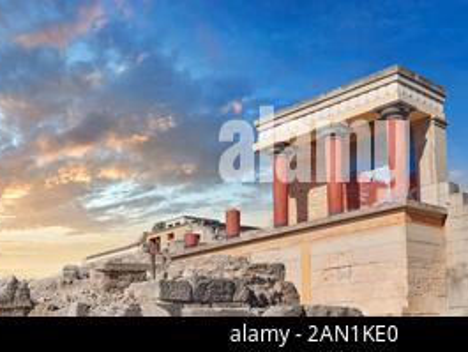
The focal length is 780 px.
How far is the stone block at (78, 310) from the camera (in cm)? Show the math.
Opposite edges: (66, 309), (89, 310)
Real span ~ 36.7 cm
Span in the image = sqrt((89 - 66)**2 + (310 - 309)**2) = 23 px
Depth = focal length * real span / span in the image = 780 * 36.7 / 23 = 1244.6 cm
